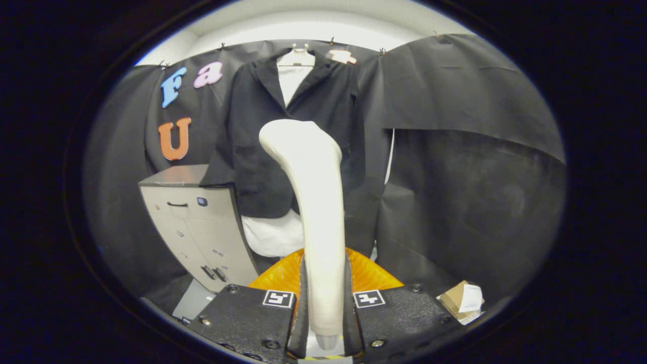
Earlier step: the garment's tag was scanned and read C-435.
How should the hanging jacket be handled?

Hold it gently and keep it from slipping off its hanger or creasing.

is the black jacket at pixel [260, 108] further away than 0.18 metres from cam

Yep

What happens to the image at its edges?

Dark fisheye vignetting

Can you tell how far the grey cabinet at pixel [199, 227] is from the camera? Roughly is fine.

The grey cabinet at pixel [199, 227] appears at a camera distance of 0.47 metres.

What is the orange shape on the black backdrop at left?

A letter U

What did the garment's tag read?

C-435

